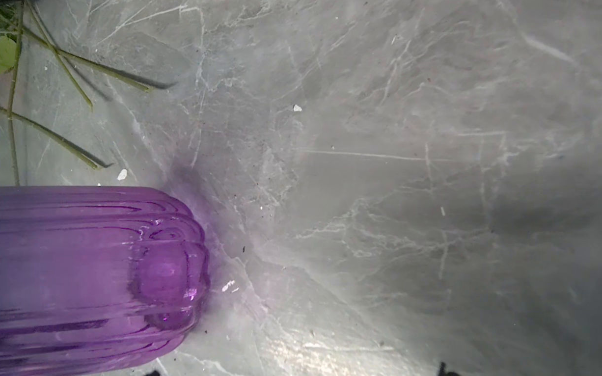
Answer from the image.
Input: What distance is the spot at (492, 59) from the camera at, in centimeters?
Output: 15.3
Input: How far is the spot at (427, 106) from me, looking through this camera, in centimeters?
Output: 16.4
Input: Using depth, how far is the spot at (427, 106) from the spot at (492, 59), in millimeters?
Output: 31
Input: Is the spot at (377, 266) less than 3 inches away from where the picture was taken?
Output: no
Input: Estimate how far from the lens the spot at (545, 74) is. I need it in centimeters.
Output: 14.3
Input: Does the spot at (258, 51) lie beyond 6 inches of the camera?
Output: yes
